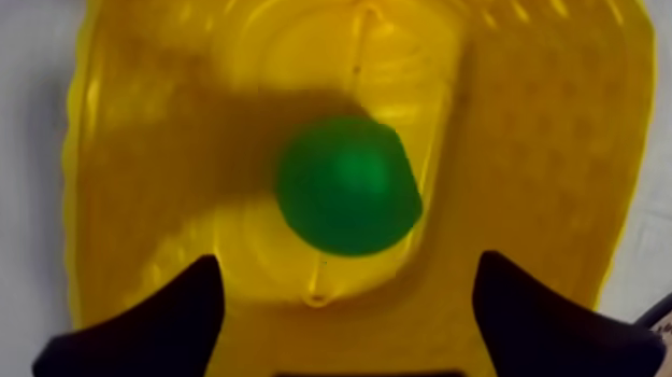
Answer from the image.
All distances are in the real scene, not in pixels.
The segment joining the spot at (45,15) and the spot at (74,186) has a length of 16.5 centimetres.
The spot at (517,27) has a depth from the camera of 16.5 centimetres.
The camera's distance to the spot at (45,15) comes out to 19.0 centimetres.
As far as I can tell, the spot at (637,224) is 25.0 centimetres from the camera.
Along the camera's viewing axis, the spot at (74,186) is 10.8 centimetres out.
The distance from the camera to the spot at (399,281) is 24.0 centimetres.
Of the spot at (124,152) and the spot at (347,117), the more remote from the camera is the spot at (347,117).
